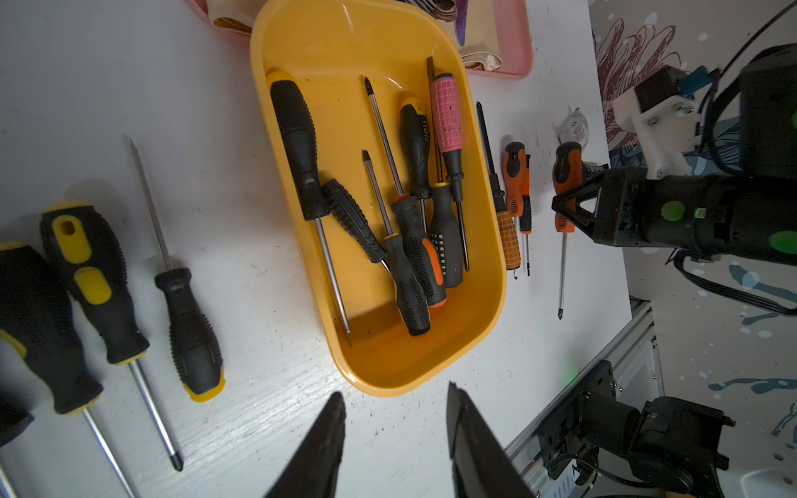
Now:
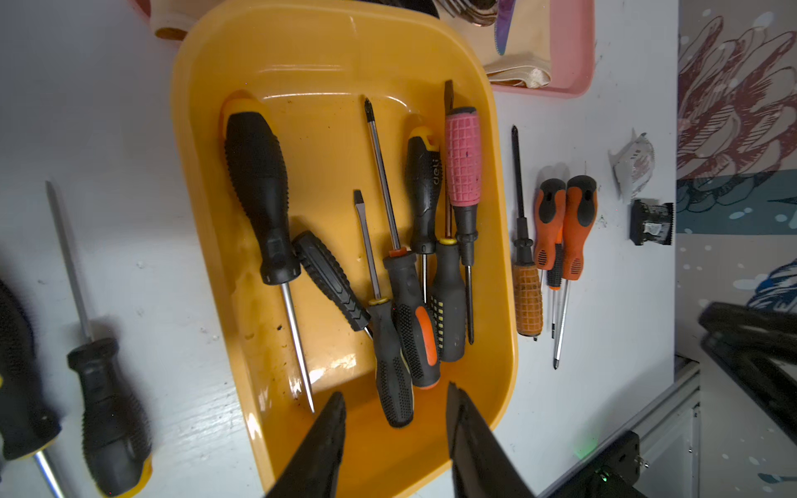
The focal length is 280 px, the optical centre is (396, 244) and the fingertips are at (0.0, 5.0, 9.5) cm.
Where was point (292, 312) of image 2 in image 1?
[325, 246]
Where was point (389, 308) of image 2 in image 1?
[401, 240]
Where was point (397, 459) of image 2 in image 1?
[418, 357]
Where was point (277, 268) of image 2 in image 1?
[314, 203]
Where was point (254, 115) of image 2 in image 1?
[289, 82]
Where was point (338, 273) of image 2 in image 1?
[359, 212]
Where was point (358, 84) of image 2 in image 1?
[357, 66]
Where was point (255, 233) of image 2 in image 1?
[294, 177]
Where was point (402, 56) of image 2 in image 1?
[394, 39]
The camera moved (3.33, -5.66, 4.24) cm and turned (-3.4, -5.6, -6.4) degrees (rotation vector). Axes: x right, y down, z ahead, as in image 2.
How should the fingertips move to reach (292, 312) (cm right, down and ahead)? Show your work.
Match in image 1: (325, 246)
Lens distortion: small
Without the rotation = (325, 246) rotated by (3.4, 5.6, 6.4) degrees = (354, 223)
Parallax in y = 223 − 312 = -89 px
Pixels from centre = 223 − 244 = -21 px
Depth = (focal length × move down − pixels from centre × move ahead) ÷ parallax = (280 × (-5.66) − (-21) × 4.24) ÷ (-89) = (-1584.8 − (-89.04)) ÷ (-89) = -1495.76 ÷ (-89) = 16.8 cm
Right of the camera ≈ -6.2 cm
Down from the camera ≈ 3.8 cm
Offset = (right, down, depth) − fingertips = (-6.2, 3.8, 16.8) − (0.0, 5.0, 9.5) = (-6.2, -1.2, 7.3) cm
If I closed now, would that point be between the fingertips? no
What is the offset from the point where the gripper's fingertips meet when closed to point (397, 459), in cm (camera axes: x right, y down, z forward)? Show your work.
Match in image 1: (418, 357)
Lens distortion: small
Without the rotation = (418, 357) rotated by (3.4, 5.6, 6.4) degrees = (433, 342)
Parallax in y = 342 − 459 = -117 px
Pixels from centre = 342 − 244 = 98 px
Depth = (focal length × move down − pixels from centre × move ahead) ÷ parallax = (280 × (-5.66) − 98 × 4.24) ÷ (-117) = (-1584.8 − 415.52) ÷ (-117) = -2000.32 ÷ (-117) = 17.1 cm
Right of the camera ≈ 0.1 cm
Down from the camera ≈ 12.4 cm
Offset = (right, down, depth) − fingertips = (0.1, 12.4, 17.1) − (0.0, 5.0, 9.5) = (0.1, 7.4, 7.6) cm
If I closed now, would that point be between the fingertips? no
